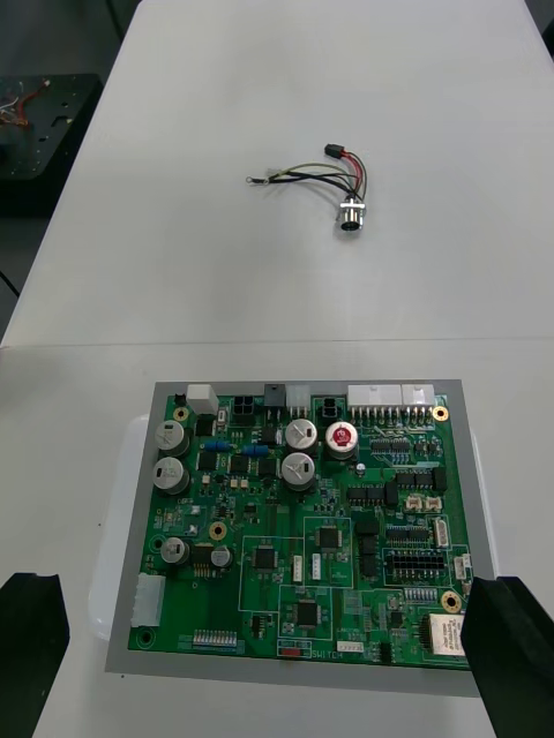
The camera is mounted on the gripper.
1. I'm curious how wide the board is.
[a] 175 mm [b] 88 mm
a
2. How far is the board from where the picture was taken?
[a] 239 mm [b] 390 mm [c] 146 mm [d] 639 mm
a
